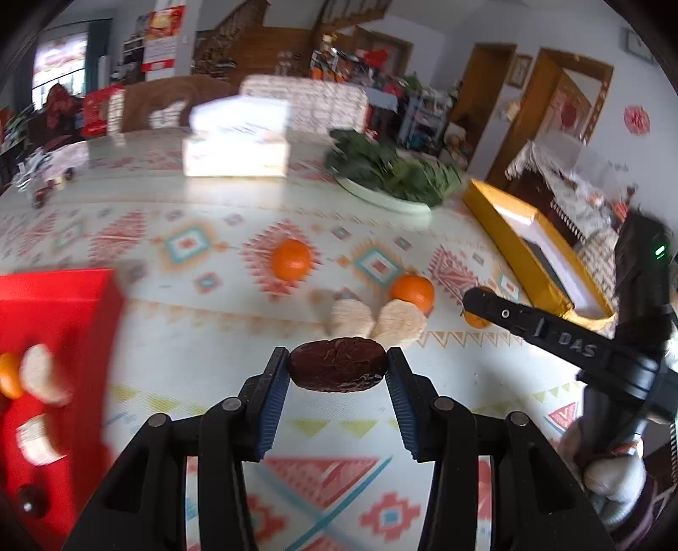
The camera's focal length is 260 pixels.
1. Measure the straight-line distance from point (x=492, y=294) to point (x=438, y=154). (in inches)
147.5 inches
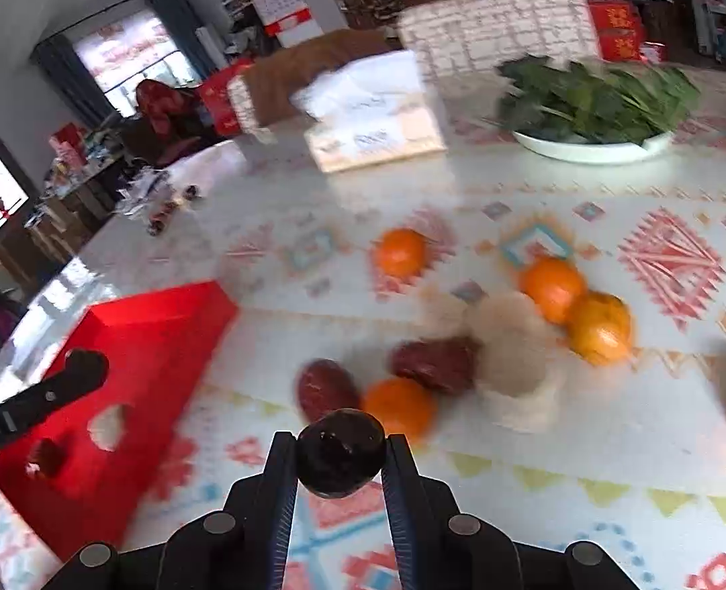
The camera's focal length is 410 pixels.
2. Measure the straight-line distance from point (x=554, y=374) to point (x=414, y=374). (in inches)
2.6 inches
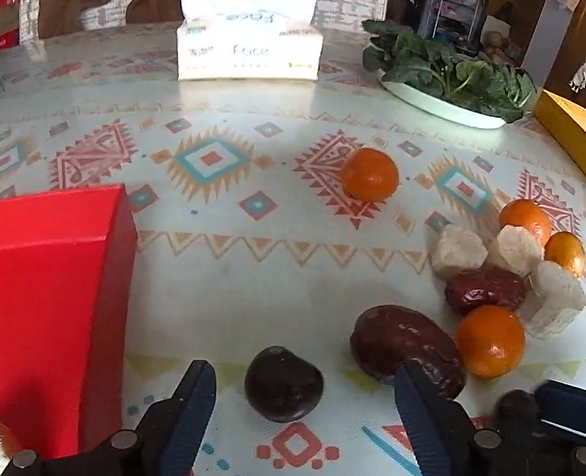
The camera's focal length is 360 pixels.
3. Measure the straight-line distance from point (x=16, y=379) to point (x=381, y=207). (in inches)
8.6 inches
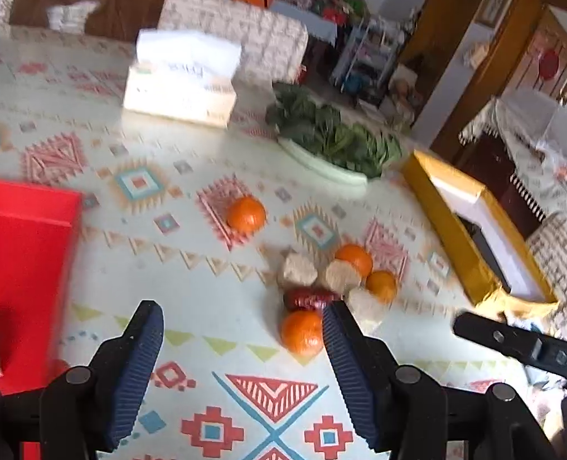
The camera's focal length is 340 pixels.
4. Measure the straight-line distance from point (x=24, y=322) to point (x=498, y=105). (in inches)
81.2 inches
